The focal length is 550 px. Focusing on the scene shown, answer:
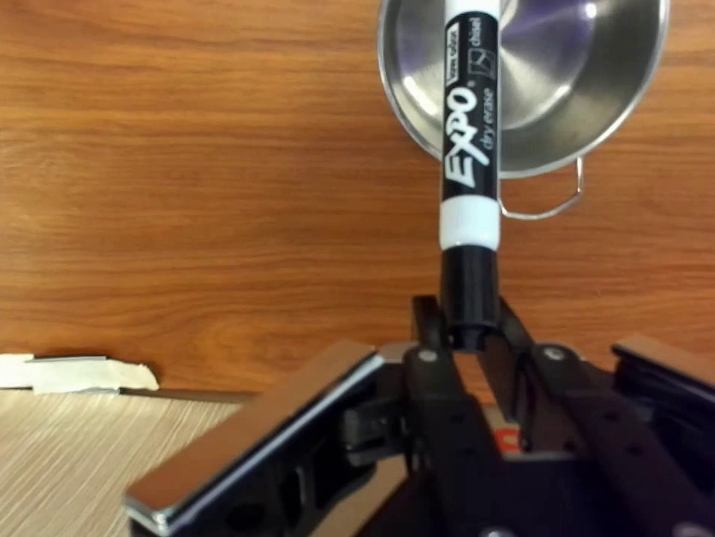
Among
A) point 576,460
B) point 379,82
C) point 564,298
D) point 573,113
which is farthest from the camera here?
point 564,298

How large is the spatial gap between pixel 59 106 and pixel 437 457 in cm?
27.5

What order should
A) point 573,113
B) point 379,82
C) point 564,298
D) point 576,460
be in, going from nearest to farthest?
point 576,460 → point 573,113 → point 379,82 → point 564,298

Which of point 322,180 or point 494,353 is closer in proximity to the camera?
point 494,353

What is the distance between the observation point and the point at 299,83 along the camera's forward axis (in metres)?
0.263

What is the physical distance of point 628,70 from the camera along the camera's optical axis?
0.187 metres

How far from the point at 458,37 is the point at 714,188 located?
0.174 m

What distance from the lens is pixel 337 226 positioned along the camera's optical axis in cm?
29.1

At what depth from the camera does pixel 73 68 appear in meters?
0.270

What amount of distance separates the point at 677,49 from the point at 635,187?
0.064 meters

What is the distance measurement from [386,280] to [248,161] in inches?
3.80

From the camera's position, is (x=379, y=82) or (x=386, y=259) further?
(x=386, y=259)

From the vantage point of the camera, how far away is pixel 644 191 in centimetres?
26.8

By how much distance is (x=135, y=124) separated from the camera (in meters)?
0.279

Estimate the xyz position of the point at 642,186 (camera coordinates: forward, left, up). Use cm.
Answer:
(26.7, -14.1, 4.0)

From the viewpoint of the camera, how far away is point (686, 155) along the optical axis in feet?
0.849

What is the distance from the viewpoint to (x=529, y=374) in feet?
0.418

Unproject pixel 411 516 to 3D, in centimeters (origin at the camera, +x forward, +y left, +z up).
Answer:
(8.2, -0.8, -3.7)

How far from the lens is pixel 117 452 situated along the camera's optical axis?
306 millimetres

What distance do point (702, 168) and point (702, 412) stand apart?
0.640ft

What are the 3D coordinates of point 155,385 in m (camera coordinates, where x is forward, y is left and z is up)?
(0.340, 0.124, -0.072)

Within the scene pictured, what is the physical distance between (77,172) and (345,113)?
0.477ft
